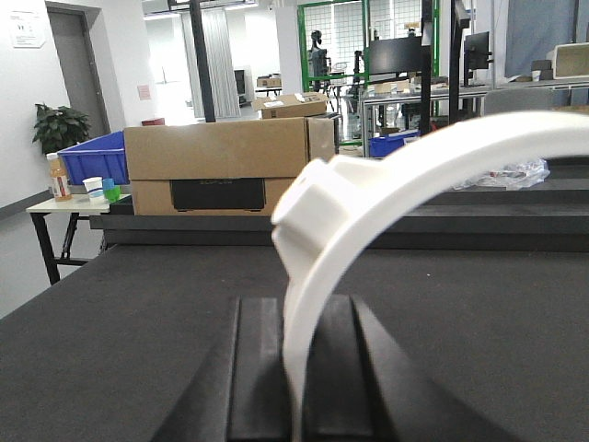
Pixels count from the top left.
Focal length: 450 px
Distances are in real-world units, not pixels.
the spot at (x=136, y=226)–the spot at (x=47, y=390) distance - 51.3 centimeters
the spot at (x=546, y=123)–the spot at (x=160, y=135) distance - 105.3 centimeters
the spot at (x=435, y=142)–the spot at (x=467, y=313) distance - 70.7 centimeters
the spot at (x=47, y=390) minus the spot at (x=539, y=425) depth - 14.1 centimeters
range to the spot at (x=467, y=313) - 72.4 centimeters
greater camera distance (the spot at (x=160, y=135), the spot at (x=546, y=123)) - The spot at (x=160, y=135)
